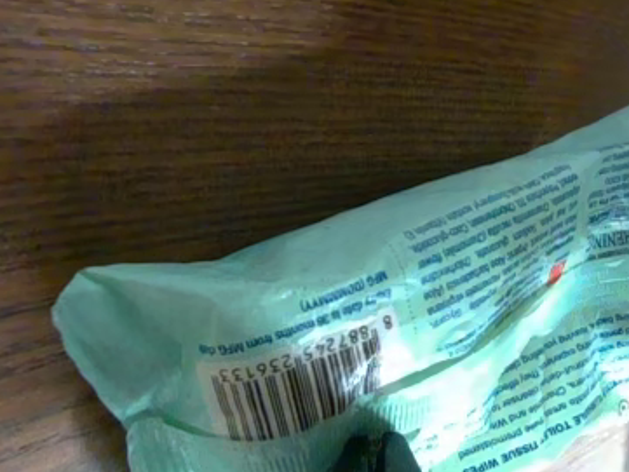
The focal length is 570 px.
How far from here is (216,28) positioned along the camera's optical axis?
8.8 centimetres

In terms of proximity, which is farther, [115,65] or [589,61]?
[589,61]

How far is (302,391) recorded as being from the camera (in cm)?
8.7

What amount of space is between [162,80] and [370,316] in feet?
0.152

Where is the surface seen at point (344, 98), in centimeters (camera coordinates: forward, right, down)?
(10.3, 0.6, -2.5)

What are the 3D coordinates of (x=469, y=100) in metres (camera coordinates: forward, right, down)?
(0.121, 0.034, -0.029)

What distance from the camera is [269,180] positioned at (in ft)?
0.325

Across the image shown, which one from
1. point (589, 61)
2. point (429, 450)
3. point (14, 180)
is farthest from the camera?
point (589, 61)

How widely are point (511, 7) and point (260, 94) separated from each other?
0.064m

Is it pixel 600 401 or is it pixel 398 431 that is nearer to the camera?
pixel 398 431

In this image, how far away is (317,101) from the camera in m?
0.100

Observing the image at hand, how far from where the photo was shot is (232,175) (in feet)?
0.313

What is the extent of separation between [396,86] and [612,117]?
49 millimetres

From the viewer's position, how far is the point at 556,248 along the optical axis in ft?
0.346

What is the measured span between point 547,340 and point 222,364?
0.067 m

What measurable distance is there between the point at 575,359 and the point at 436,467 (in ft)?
0.123

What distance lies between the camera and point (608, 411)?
0.116 meters

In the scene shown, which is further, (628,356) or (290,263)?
(628,356)

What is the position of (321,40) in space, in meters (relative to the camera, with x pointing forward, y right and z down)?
(0.098, 0.002, -0.033)

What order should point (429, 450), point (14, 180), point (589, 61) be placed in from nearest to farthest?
point (14, 180) < point (429, 450) < point (589, 61)

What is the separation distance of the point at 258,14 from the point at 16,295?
54mm

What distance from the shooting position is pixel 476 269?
0.314 ft

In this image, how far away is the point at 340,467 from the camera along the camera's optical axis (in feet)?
0.259
